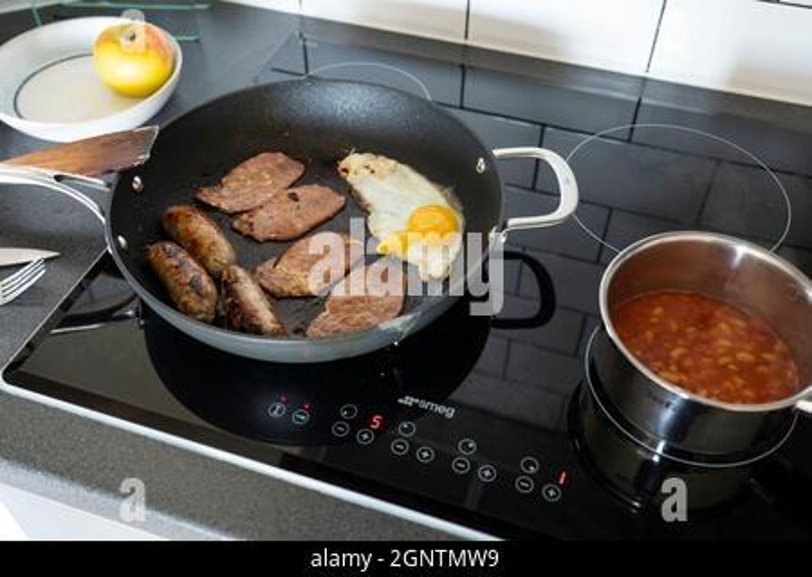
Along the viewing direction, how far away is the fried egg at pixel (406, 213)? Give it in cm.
91.5 centimetres
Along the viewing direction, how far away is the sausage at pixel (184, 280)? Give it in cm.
81.4 centimetres
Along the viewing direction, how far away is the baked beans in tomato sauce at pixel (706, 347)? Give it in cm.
74.4 centimetres
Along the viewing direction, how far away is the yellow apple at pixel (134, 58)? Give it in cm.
93.9 centimetres
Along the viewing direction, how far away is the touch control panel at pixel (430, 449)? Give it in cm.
72.1 centimetres
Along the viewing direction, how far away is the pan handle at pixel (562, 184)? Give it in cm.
81.1 centimetres
